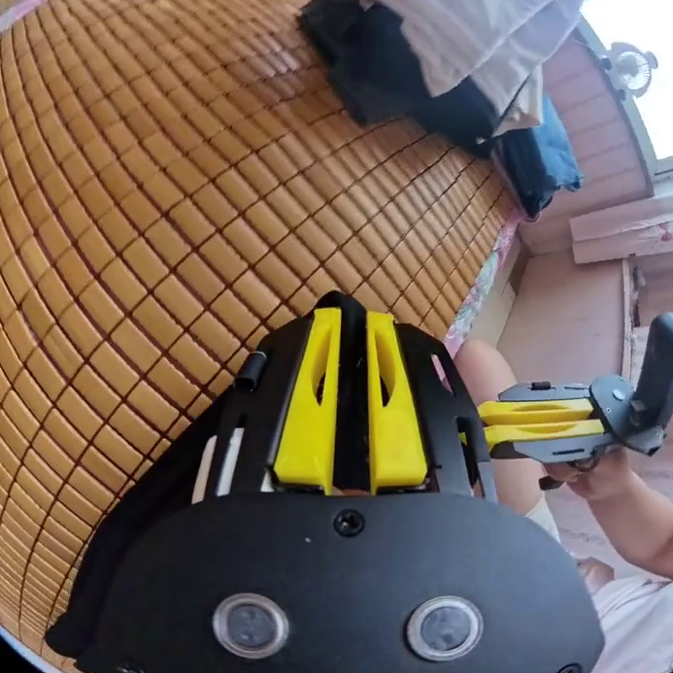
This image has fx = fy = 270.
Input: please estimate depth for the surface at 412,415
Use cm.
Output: Roughly 7.7 centimetres
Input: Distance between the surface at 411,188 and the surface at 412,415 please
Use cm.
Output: Roughly 33.7 centimetres
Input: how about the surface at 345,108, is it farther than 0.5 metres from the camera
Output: No
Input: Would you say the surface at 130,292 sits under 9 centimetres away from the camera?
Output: No
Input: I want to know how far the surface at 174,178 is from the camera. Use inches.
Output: Roughly 7.8 inches
